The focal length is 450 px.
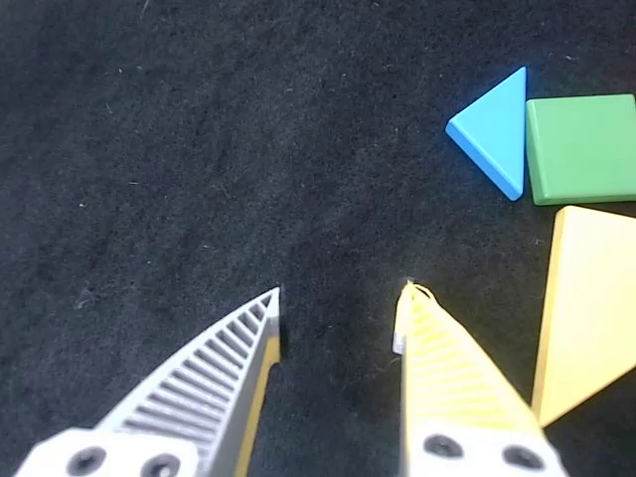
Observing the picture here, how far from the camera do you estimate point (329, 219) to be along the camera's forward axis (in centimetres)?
15.3

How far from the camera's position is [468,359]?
0.10 m

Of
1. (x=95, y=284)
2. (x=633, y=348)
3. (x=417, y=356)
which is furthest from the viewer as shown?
(x=95, y=284)

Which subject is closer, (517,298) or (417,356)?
(417,356)

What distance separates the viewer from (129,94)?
17.0 cm

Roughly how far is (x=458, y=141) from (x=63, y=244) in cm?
14.1

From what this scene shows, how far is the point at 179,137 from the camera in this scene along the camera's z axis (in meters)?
0.16

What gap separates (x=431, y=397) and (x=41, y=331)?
0.13m

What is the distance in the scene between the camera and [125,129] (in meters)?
0.17

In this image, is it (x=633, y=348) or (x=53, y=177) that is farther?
(x=53, y=177)

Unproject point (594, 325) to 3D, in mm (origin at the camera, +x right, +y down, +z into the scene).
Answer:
(85, 27, 134)

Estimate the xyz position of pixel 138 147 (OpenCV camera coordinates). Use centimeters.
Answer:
(-6.1, -3.1, 16.4)

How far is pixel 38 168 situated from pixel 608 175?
0.19 meters

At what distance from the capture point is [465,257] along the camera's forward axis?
0.482ft

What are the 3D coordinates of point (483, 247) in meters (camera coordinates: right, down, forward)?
(0.057, 0.005, 0.148)

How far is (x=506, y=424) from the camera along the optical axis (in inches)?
3.23

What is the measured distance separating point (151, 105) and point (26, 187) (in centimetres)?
5.4

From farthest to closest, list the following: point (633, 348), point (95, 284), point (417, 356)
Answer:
1. point (95, 284)
2. point (633, 348)
3. point (417, 356)

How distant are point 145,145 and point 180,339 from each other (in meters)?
0.07

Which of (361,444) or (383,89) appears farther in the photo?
(383,89)

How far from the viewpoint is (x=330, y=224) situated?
15.3cm

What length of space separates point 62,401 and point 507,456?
135 mm

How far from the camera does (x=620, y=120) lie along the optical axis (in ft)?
0.48
